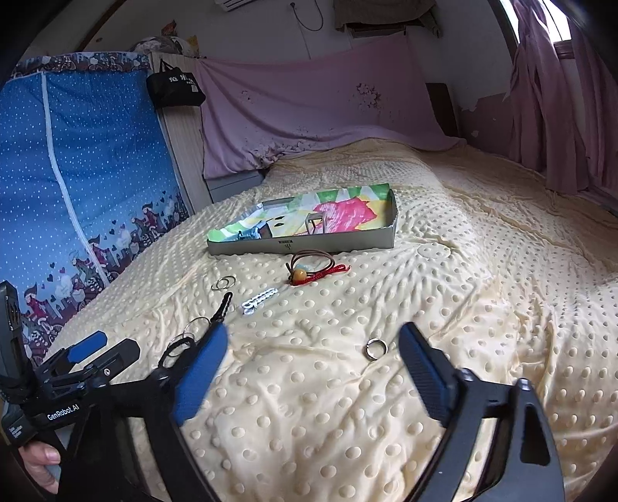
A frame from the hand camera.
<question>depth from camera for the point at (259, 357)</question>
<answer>20.4cm.</answer>
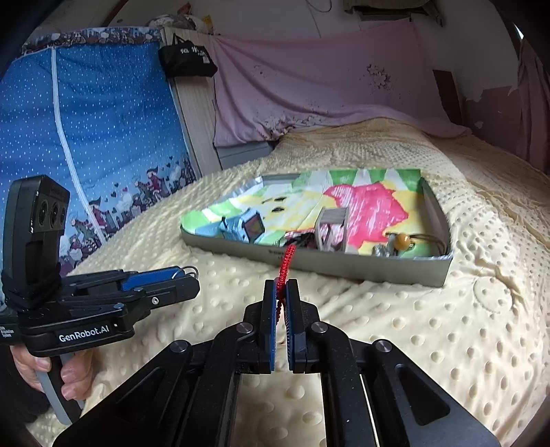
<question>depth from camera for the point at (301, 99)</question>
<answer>125.9cm.</answer>
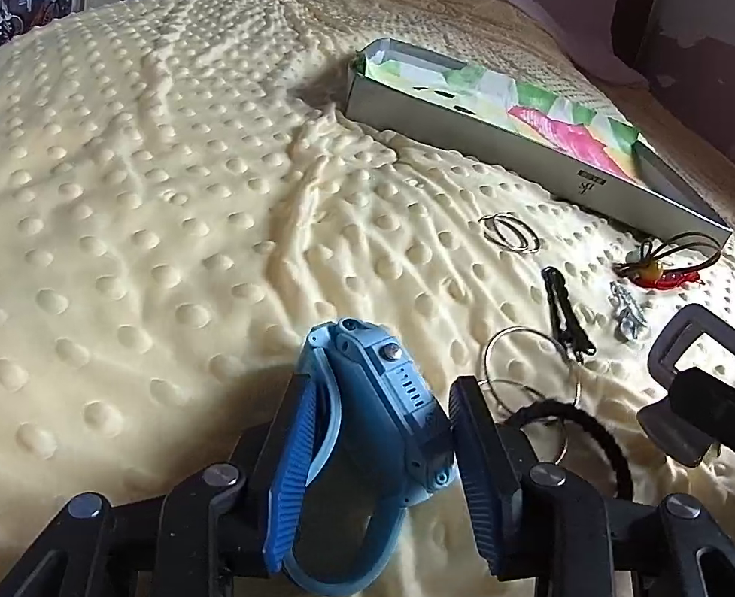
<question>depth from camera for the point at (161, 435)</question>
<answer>11.7cm.</answer>
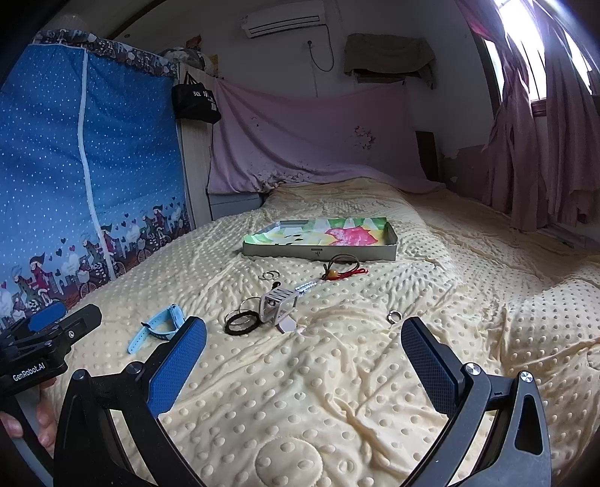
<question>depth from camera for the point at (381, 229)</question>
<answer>64.8cm.</answer>
